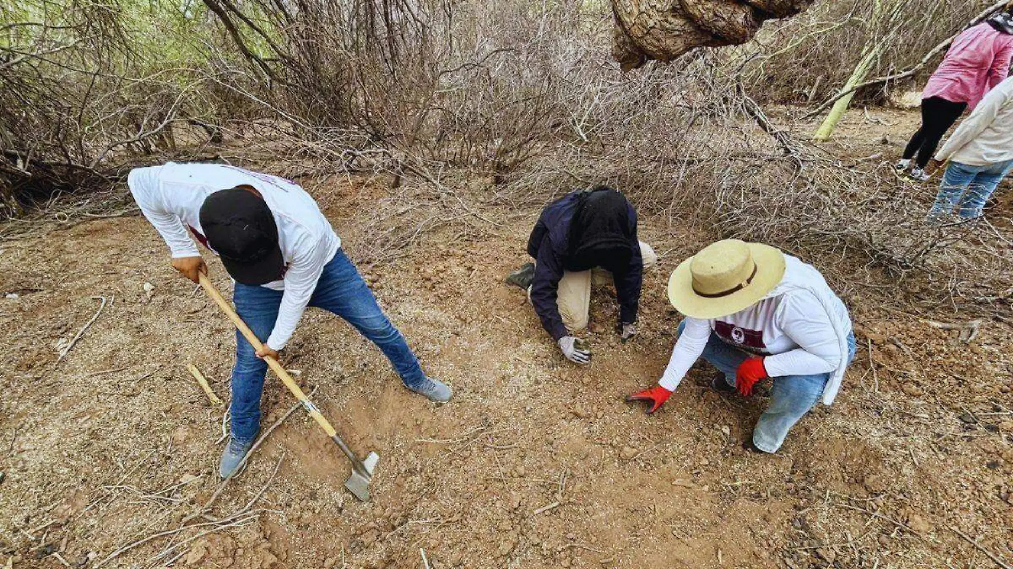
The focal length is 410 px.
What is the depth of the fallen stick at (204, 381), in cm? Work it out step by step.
Endpoints: (188, 363), (218, 405)
Physical span ~ 26.2 cm
Span in pixels = sqrt((218 - 188)**2 + (405 - 363)**2) = 52 px
Depth = focal length * physical span / span in pixels = 410 * 26.2 / 52 = 206.6 cm
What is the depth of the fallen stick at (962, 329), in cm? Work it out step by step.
Endpoints: (918, 321), (981, 321)
Physical span ~ 33.5 cm
Span in pixels = 981 - 918 = 63 px
Depth = focal length * physical span / span in pixels = 410 * 33.5 / 63 = 218.0 cm
